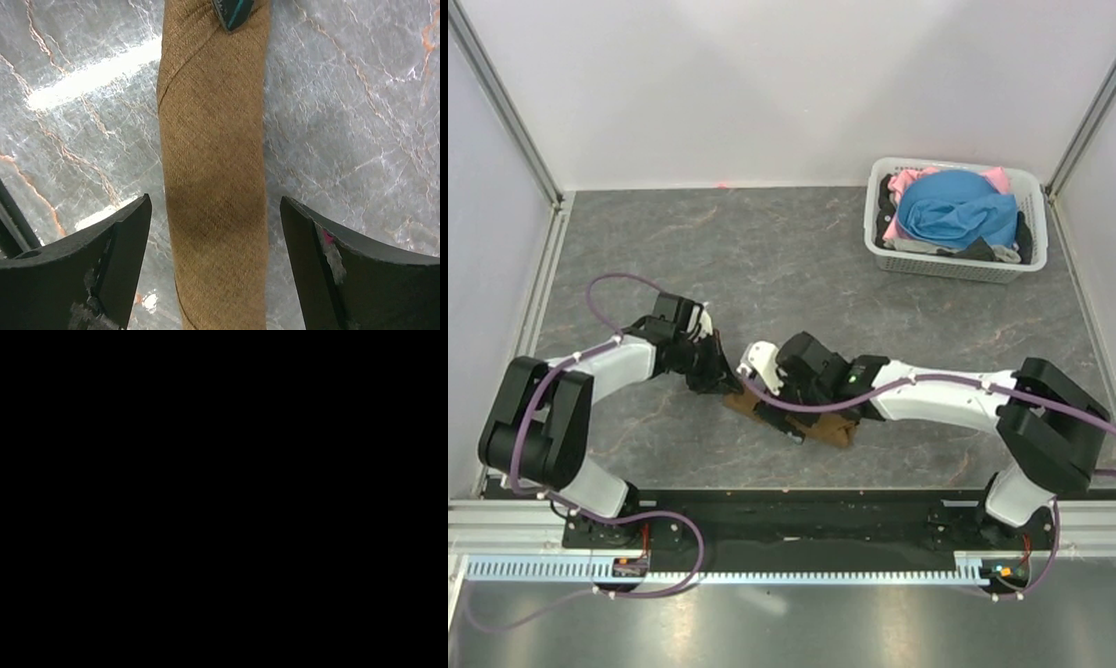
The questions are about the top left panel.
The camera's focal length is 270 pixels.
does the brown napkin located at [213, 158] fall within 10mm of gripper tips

No.

